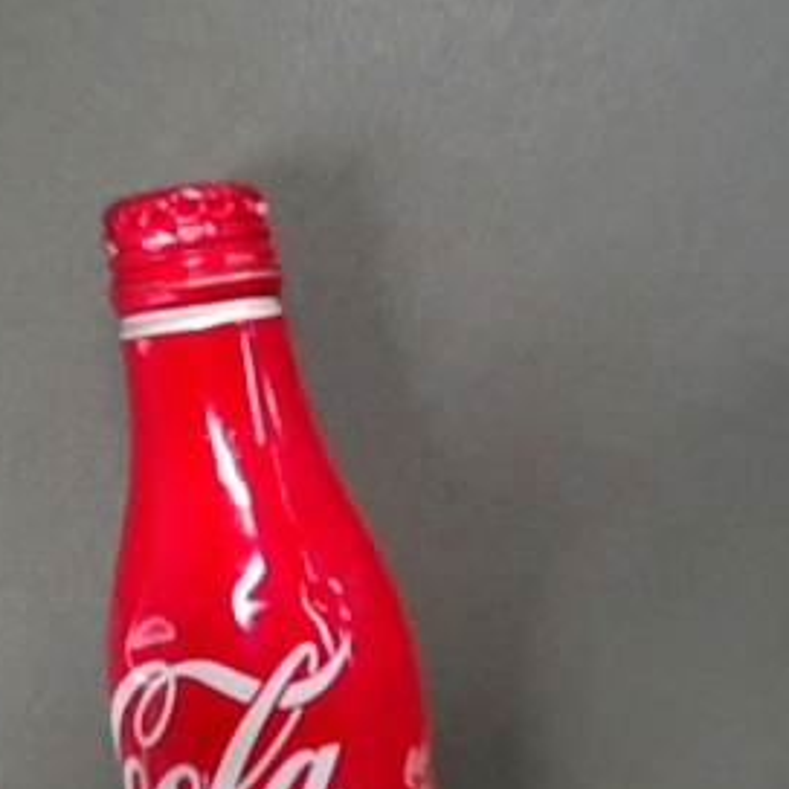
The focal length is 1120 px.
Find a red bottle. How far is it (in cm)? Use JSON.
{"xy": [268, 720], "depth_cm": 15.4}
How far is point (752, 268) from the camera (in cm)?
20.5
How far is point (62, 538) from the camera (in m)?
0.21
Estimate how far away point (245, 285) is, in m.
0.17
